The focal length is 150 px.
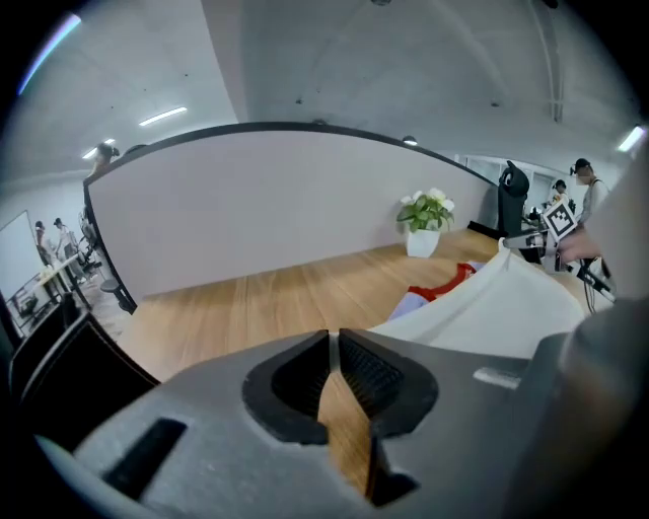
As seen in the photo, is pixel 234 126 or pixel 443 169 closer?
pixel 234 126

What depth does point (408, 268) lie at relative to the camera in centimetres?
28.1

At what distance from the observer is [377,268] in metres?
0.284

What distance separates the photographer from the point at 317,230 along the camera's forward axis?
28.1 cm

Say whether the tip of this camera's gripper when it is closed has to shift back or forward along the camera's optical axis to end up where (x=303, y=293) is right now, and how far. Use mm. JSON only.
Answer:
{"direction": "forward", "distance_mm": 113}

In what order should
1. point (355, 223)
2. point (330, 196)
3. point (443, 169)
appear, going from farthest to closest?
point (443, 169) > point (355, 223) > point (330, 196)

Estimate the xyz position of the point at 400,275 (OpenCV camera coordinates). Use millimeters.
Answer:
(127, 34, 262)

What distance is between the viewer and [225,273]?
0.243 m

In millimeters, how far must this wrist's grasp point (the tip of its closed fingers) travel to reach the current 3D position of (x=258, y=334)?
110

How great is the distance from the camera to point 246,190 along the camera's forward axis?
0.669 ft

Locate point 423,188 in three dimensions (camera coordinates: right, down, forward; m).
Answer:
(0.245, -0.179, 0.346)

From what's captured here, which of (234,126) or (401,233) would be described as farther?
(401,233)

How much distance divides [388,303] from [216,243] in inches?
11.07

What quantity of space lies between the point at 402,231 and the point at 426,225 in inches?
4.03

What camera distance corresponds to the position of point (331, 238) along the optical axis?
11.85 inches

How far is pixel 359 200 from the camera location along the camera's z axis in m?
0.288

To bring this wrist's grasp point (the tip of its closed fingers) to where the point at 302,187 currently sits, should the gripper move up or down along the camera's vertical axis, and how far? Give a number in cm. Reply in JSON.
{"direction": "up", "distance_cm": 16.7}

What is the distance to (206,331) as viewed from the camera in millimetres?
150

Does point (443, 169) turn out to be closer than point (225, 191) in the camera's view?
No

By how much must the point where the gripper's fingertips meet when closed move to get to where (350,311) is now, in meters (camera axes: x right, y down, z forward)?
(0.019, 0.019, 0.081)

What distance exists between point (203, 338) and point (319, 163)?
0.984 feet

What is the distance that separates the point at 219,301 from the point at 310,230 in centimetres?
19.3

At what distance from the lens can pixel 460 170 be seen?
38.7cm

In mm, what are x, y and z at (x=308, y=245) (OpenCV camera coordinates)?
(-40, -20, 288)

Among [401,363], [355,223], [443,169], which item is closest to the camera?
[401,363]

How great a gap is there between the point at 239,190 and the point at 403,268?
314mm

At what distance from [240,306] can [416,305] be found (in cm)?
23.9
